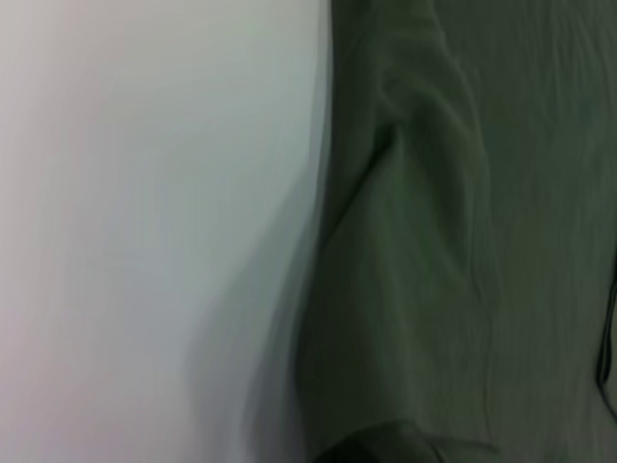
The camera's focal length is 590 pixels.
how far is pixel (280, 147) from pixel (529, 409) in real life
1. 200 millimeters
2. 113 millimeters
1
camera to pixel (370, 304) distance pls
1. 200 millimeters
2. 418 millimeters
1
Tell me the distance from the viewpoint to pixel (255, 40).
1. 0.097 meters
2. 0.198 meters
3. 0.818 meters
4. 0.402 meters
2
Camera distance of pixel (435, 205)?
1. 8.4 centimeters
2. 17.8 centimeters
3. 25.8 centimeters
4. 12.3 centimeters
3
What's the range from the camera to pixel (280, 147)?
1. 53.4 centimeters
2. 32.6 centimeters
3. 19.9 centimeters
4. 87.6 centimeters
3
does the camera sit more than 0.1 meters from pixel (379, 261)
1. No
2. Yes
2
